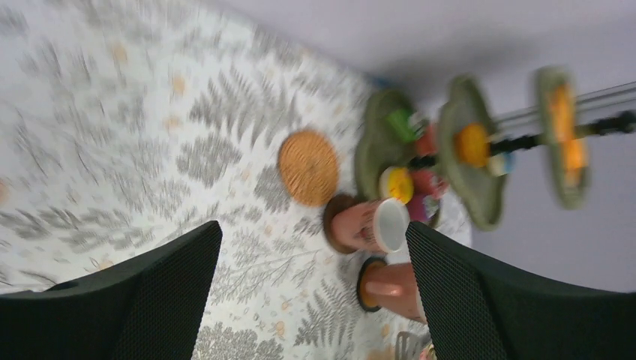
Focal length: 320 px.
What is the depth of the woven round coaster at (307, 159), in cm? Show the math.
True span ≈ 10.4 cm
Edges: (308, 130), (308, 205)
Apparent span = 205 − 130 = 75 px
Distance = focal length × true span ÷ apparent span = 320 × 10.4 ÷ 75 = 44.4 cm
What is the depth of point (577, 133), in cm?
40.6
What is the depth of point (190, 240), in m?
0.112
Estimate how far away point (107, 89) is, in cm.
29.8
